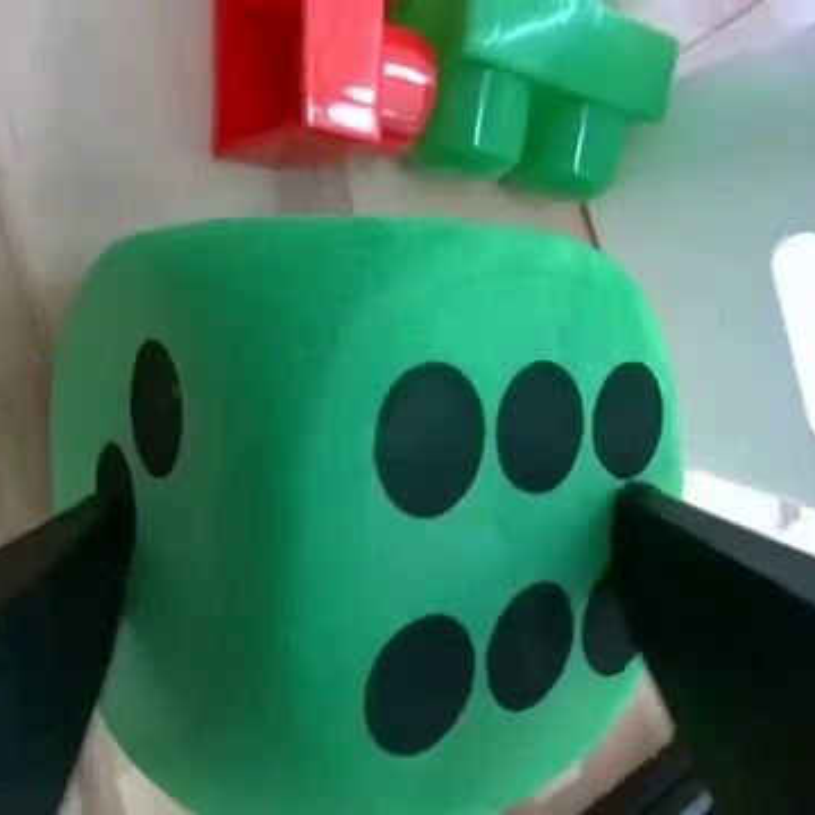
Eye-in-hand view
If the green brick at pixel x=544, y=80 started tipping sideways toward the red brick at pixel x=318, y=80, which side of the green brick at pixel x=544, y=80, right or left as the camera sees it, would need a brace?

Left

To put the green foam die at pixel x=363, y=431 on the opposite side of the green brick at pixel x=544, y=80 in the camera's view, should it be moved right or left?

Right

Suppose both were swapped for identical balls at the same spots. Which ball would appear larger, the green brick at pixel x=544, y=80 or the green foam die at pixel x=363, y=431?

The green foam die

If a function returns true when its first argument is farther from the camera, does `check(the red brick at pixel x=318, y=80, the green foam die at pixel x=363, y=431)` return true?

Yes

